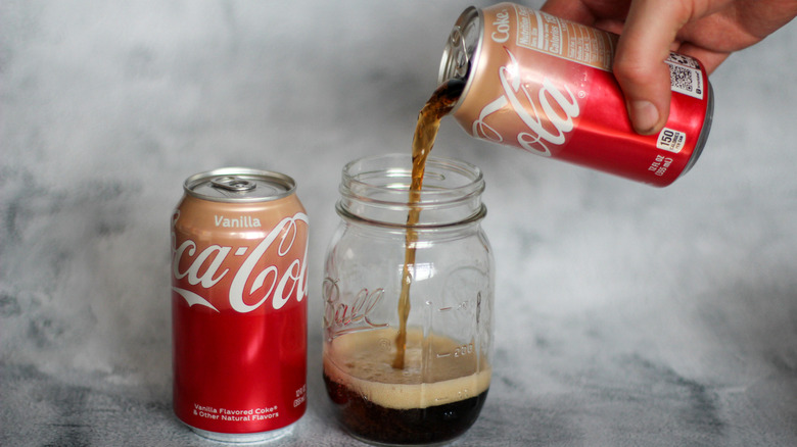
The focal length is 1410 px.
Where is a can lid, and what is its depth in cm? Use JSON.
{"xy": [239, 185], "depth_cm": 65.1}
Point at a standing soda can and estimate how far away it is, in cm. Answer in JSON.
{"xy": [239, 305], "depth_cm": 63.8}
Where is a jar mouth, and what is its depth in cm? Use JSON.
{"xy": [392, 191], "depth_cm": 65.4}
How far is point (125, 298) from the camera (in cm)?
76.7
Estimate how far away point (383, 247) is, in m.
0.674
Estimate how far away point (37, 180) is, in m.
0.759
